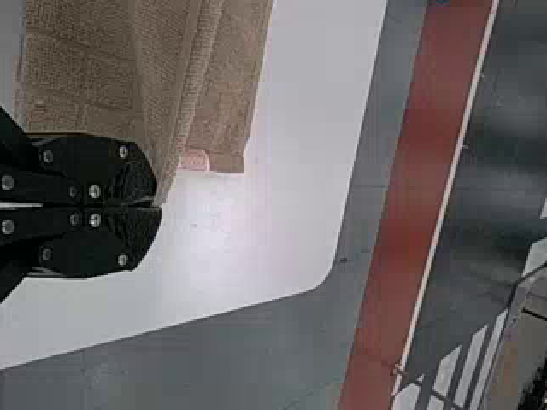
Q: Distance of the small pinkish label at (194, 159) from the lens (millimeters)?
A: ~307 millimeters
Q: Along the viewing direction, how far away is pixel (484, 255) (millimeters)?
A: ~3865 millimeters
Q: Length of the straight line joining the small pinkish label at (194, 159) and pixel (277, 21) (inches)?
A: ~6.1 inches
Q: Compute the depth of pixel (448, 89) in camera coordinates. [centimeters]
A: ~235.1 centimeters
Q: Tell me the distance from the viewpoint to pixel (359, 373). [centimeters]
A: ~251.3 centimeters
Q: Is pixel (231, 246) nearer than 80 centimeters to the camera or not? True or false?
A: True
